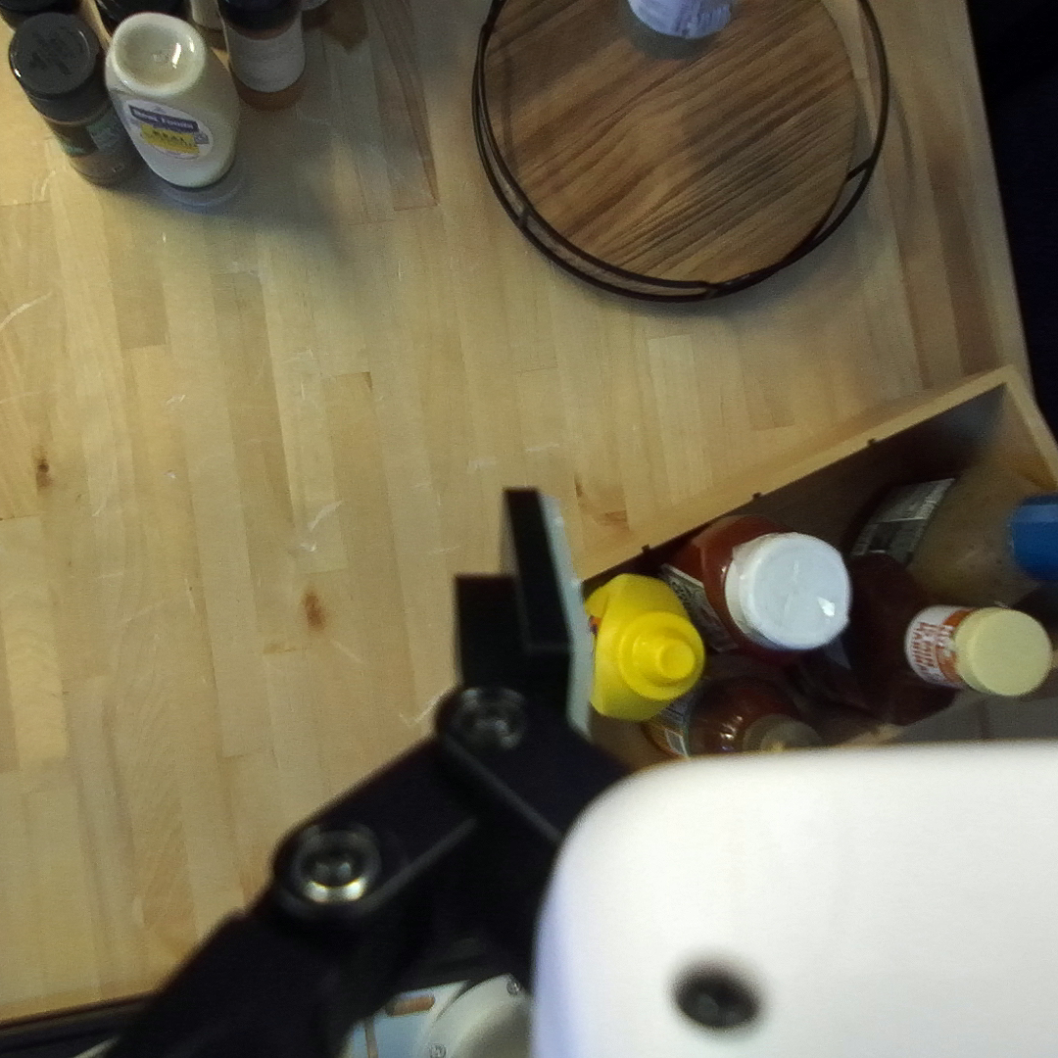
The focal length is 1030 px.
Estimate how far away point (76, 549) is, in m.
0.586
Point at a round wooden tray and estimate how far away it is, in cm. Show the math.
Location: (679, 152)
Edge pixels: (479, 149), (879, 149)
Apparent span = 879 - 479 = 400 px
True span ≈ 24.4 cm
Depth = focal length · true span / apparent span = 1030 · 24.4 / 400 = 62.8 cm
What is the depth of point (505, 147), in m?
0.595
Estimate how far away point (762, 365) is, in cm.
62.7
